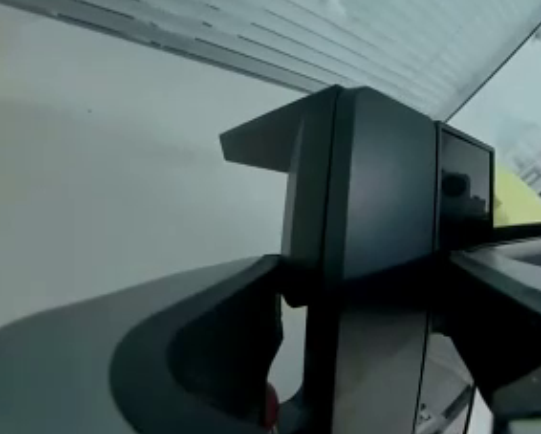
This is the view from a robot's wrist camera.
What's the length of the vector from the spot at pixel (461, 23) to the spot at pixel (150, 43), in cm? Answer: 46.5 cm.
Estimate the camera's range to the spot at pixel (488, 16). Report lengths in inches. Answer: 11.8 in.
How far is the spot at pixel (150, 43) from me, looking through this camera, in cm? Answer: 30.6 cm.
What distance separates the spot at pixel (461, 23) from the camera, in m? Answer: 0.316 m.
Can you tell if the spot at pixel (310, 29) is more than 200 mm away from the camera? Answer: Yes.
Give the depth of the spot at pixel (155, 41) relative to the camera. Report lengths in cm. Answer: 30.6 cm.
